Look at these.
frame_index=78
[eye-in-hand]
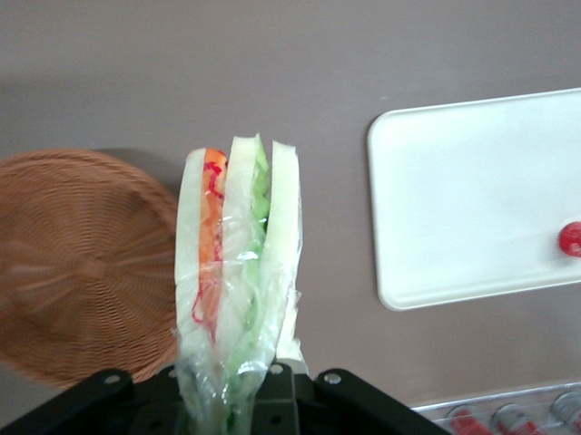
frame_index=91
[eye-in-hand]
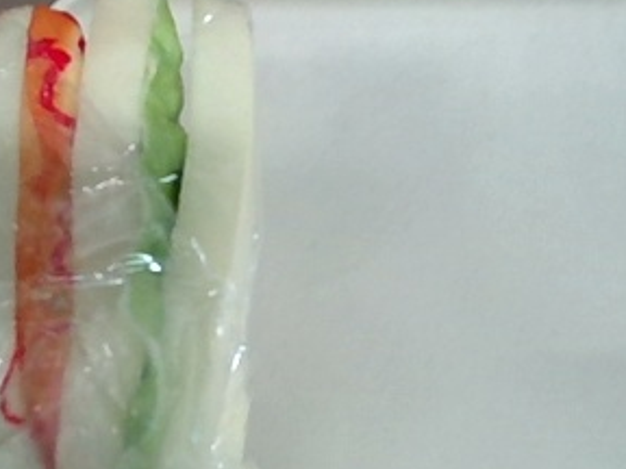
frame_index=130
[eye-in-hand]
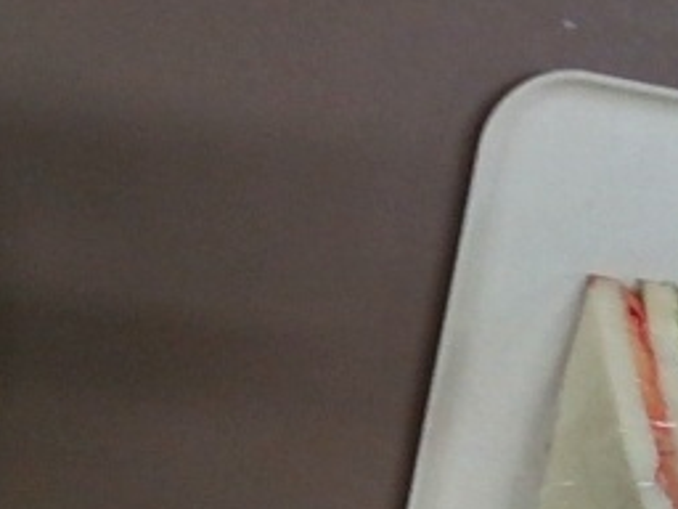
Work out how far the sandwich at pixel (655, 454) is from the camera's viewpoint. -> 34.6 cm
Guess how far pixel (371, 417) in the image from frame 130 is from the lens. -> 40.5 cm
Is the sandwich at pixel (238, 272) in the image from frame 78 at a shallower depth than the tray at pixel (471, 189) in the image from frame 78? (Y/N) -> Y
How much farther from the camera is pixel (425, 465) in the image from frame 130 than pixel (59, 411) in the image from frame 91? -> 29.6 cm
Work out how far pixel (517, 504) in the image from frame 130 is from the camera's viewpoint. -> 40.6 cm
